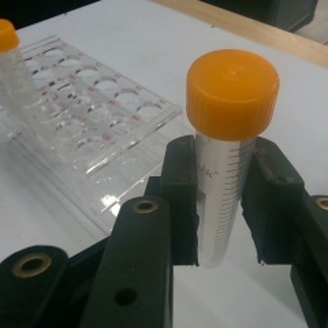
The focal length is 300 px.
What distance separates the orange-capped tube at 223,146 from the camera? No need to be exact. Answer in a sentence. That's 0.07m.
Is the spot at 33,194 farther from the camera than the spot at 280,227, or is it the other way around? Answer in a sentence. The spot at 33,194 is the farther one.
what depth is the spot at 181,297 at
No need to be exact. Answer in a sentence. I'd say 0.19m.
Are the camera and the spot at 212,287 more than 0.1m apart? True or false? True
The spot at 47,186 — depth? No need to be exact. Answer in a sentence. Its depth is about 0.25m.
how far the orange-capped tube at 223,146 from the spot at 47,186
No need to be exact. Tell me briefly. Close to 0.22m.
